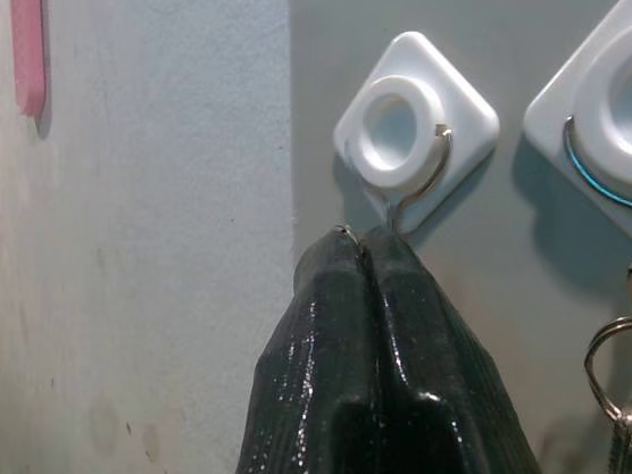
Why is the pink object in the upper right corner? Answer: The pink object is actually in the upper left corner, not the upper right.
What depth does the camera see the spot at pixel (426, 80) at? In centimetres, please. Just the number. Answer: 11.2
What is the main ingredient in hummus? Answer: Chickpeas
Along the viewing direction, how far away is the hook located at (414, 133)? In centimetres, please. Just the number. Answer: 11.3
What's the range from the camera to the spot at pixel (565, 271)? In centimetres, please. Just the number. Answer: 9.3
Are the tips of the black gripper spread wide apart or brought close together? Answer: The tips of the gripper are brought close together.
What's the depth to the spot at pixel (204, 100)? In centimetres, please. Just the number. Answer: 21.1
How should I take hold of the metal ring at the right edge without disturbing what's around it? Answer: Pinch the ring gently and move it slowly, without tugging on the white holder above it.
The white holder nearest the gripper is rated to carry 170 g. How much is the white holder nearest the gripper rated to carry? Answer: 170 g
